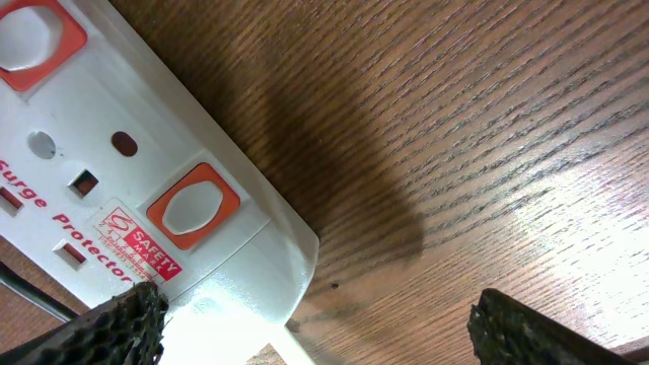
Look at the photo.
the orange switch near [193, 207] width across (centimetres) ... 1.6
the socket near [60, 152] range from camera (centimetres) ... 8.6
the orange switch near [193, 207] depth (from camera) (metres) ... 0.092
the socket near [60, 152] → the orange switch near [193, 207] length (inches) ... 1.4
